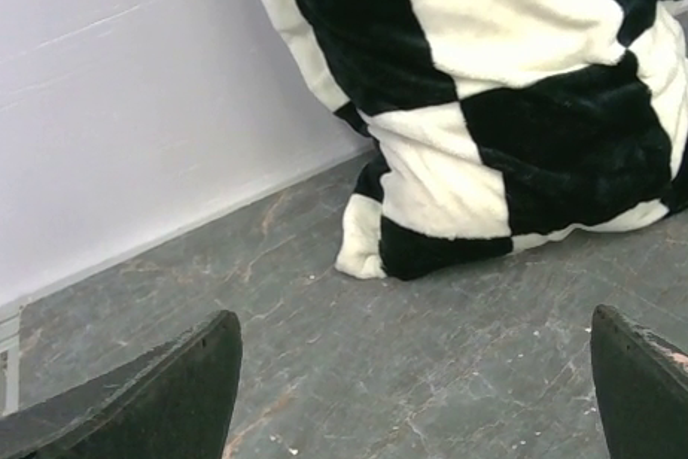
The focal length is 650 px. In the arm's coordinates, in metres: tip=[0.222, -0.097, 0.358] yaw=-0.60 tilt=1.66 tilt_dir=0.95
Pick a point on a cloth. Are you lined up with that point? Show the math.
Cloth: at (496, 60)
Spot straight below the gripper: below the picture
Error right in the picture: about 0.034 m
Error up in the picture: about 0.359 m
Picture right, in the arm's axes = (cos(yaw), sin(yaw)) = (cos(-0.60), sin(-0.60)) = (0.825, -0.565)
Picture up, in the arm's axes = (-sin(yaw), cos(yaw)) = (0.565, 0.825)
Move = error right * picture right + error up * picture up = 0.034 * (0.825, -0.565) + 0.359 * (0.565, 0.825) = (0.231, 0.277) m
Goal = tip + move = (0.222, -0.097) + (0.231, 0.277) = (0.453, 0.180) m
Distance to move = sqrt(0.231^2 + 0.277^2) = 0.361 m
Lined up (within 0.02 m)? 0.361 >= 0.02, so no
